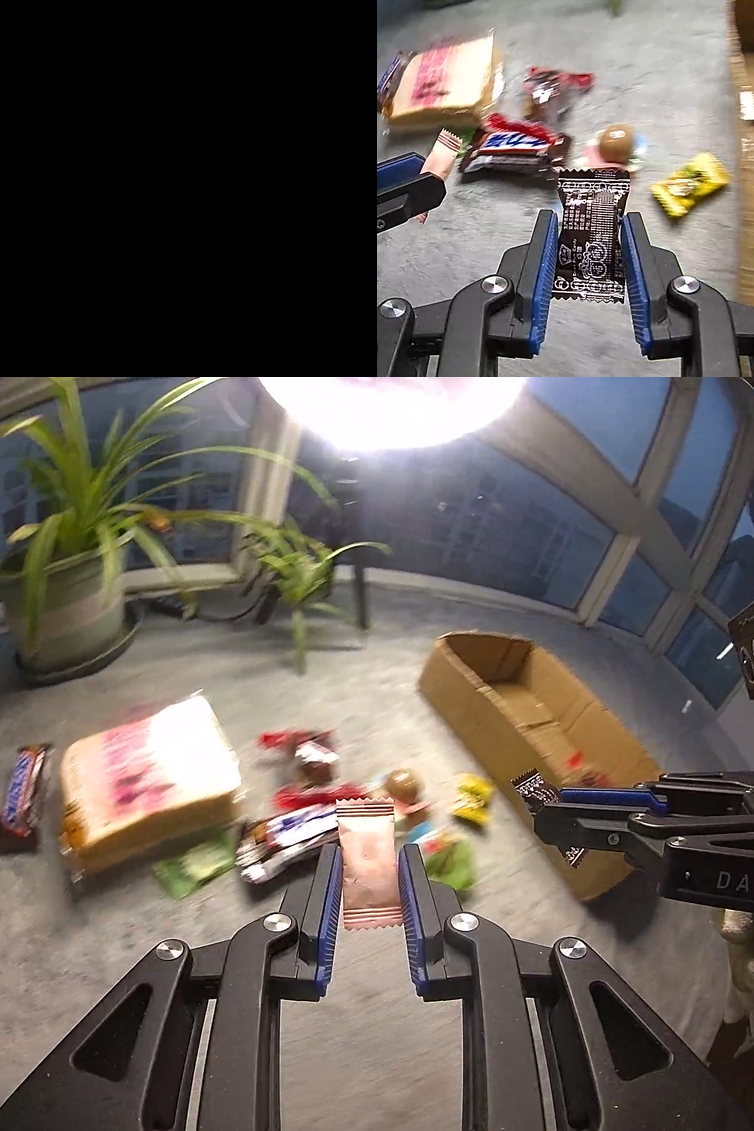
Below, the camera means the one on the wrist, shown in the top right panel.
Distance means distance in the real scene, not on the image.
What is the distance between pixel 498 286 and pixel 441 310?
0.017 metres

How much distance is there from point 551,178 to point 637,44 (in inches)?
5.67

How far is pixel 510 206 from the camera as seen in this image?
24.0 cm

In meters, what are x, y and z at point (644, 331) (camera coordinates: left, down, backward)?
(-0.018, 0.035, -0.074)

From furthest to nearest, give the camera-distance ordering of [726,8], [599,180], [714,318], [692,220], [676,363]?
[726,8]
[692,220]
[676,363]
[599,180]
[714,318]

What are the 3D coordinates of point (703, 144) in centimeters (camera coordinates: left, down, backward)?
(-9.7, -2.9, -22.0)

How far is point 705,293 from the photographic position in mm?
78

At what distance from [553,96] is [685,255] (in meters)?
0.143

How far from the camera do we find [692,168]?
0.693 ft

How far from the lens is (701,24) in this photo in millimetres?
261

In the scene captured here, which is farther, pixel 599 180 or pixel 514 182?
pixel 514 182

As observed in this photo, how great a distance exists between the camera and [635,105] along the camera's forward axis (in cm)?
24.6

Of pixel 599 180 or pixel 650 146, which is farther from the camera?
pixel 650 146

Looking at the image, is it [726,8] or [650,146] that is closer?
[650,146]

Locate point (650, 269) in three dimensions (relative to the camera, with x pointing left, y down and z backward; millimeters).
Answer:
(-23, 23, -90)

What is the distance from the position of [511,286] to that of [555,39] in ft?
0.891

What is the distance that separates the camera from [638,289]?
85mm

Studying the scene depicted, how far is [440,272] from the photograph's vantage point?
235mm

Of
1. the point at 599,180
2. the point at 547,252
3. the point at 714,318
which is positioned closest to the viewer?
the point at 714,318

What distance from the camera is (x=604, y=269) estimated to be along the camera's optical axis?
11.8cm

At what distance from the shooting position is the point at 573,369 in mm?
186

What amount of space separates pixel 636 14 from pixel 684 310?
29.1cm

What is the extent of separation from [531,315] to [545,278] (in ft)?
0.051
